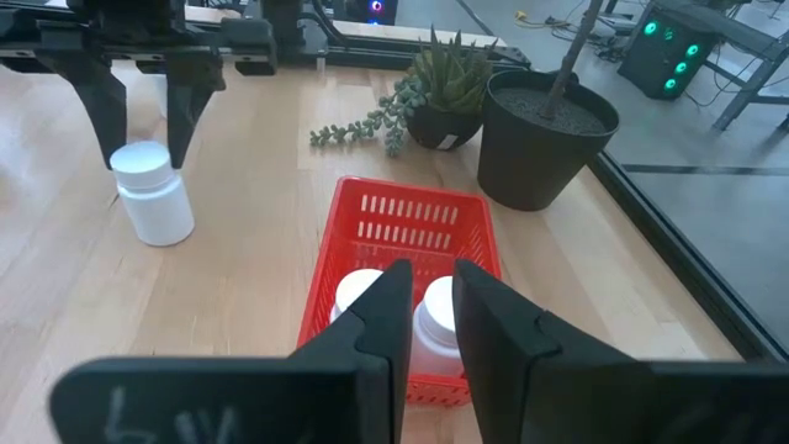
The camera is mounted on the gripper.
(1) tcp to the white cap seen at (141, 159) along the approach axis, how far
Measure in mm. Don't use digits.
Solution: one hundred sixty-three millimetres
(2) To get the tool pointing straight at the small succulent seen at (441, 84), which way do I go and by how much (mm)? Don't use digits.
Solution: right by thirty-six millimetres, up by forty-four millimetres
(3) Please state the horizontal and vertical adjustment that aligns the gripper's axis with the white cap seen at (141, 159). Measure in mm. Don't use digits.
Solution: left by one hundred seventy-seven millimetres, up by two millimetres
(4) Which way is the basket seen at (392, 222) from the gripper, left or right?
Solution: left
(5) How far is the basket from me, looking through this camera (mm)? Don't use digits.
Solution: three hundred seventeen millimetres
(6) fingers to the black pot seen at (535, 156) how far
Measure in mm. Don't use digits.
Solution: two hundred sixty-nine millimetres
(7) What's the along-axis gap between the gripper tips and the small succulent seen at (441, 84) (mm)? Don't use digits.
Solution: three hundred sixteen millimetres
